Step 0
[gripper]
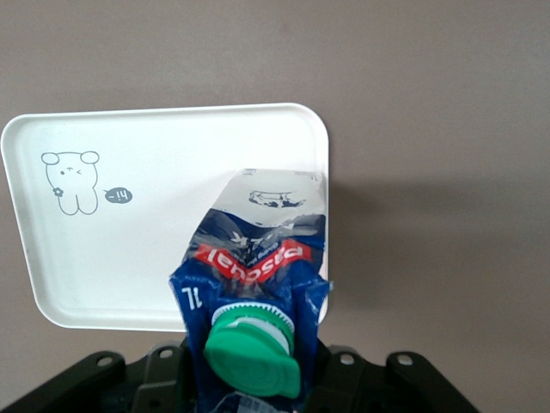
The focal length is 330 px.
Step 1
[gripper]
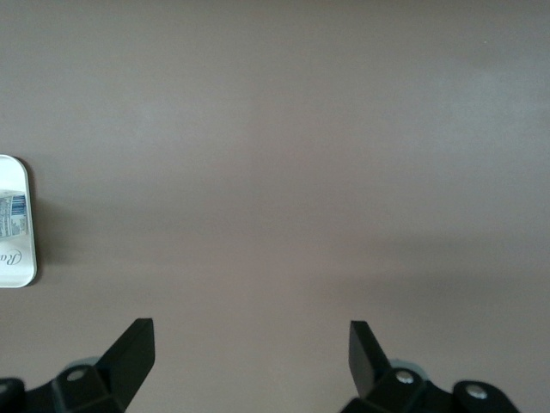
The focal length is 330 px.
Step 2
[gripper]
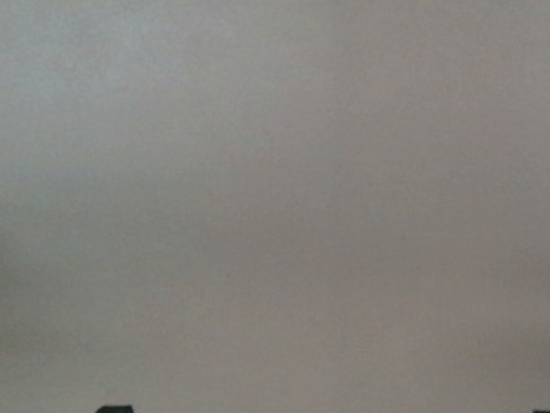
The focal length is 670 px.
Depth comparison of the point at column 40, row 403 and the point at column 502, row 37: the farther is the point at column 40, row 403.
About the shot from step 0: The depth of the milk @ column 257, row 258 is 0.129 m.
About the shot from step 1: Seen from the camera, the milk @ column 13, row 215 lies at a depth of 0.518 m.
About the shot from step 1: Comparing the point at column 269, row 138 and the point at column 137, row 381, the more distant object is the point at column 269, row 138.
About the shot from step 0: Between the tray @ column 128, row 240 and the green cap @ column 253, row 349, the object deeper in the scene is the tray.
